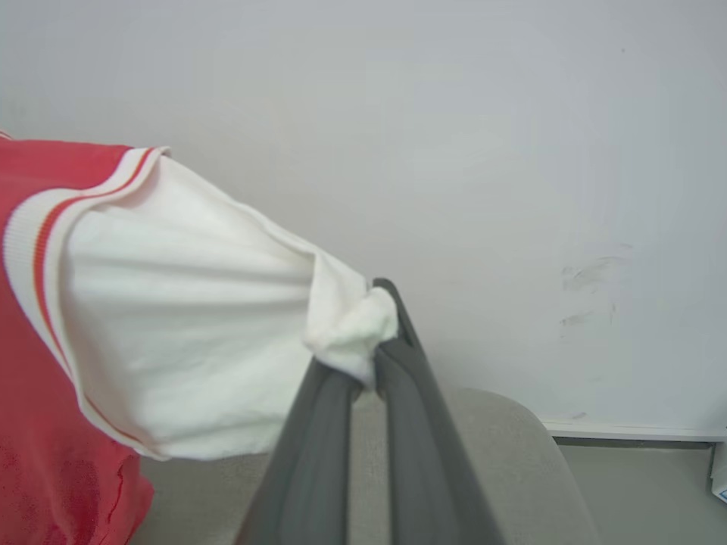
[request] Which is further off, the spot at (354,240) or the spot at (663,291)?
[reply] the spot at (663,291)
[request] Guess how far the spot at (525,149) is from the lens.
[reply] 441 mm
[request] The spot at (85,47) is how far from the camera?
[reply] 358 mm
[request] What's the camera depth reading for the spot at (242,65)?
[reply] 376 mm
